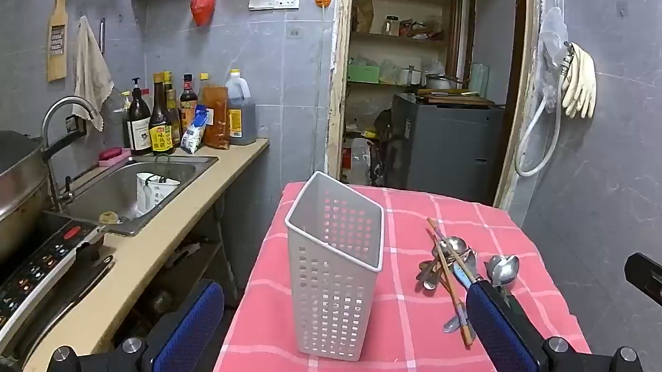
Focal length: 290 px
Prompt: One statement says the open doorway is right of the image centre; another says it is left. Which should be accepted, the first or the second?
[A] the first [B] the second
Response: A

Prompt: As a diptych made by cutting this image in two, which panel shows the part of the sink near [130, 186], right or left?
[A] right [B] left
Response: B

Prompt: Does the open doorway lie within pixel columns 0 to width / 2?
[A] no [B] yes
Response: A

